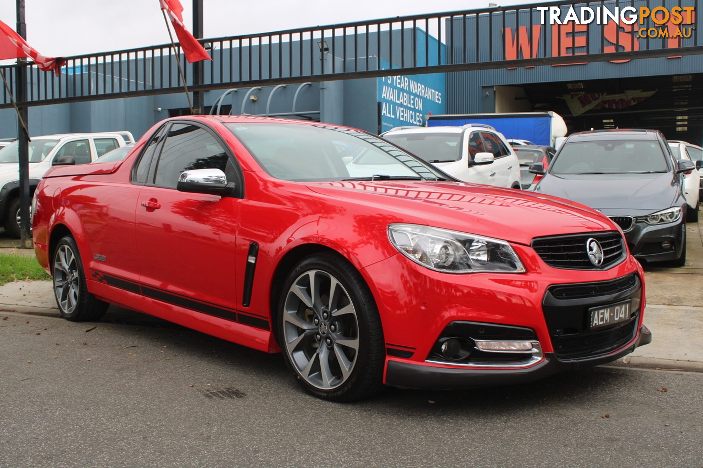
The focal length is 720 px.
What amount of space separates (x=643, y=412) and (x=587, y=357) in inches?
16.3

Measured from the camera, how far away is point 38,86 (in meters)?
11.1

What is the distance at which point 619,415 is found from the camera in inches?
136

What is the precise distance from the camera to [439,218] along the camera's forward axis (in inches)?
132

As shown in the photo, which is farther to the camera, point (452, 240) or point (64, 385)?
point (64, 385)

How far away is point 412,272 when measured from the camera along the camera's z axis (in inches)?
127

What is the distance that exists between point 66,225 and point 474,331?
3.70 metres

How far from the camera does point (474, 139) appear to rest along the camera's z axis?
34.4ft

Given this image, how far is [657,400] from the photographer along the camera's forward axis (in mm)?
3684

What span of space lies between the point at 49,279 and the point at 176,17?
3.56m

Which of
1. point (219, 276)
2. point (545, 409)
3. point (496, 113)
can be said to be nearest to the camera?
point (545, 409)

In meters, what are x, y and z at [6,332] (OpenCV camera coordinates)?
(-2.58, 0.74, 5.41)

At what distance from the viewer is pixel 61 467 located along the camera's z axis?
2.87 m

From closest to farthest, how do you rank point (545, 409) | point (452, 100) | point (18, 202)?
point (545, 409) < point (18, 202) < point (452, 100)

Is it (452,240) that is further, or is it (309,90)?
(309,90)

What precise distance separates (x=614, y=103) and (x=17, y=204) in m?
37.5

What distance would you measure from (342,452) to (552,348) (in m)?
1.07

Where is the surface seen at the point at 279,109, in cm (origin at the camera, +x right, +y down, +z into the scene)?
(-232, -402, 2339)

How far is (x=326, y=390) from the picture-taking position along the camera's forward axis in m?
3.61

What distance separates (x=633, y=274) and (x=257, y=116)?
2.76 meters

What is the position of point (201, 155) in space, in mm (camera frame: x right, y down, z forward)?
(-966, -503, 4652)

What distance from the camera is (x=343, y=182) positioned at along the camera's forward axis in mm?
4148

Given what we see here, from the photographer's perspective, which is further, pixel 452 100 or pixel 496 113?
pixel 452 100
